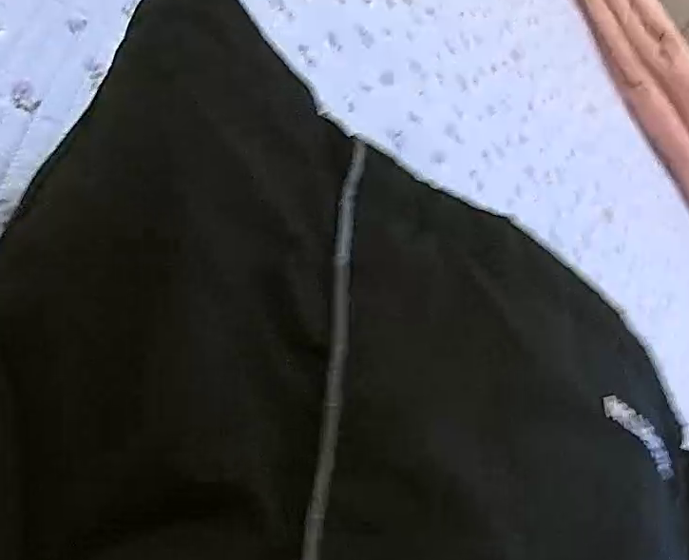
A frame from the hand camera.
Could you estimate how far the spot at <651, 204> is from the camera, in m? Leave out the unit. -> 0.874
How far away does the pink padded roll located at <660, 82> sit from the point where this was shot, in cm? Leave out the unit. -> 105.6
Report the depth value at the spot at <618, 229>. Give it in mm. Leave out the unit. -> 647
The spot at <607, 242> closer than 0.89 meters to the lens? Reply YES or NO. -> YES
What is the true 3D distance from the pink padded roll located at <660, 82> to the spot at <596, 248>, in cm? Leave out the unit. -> 76.5
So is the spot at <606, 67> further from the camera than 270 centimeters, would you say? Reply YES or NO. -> NO
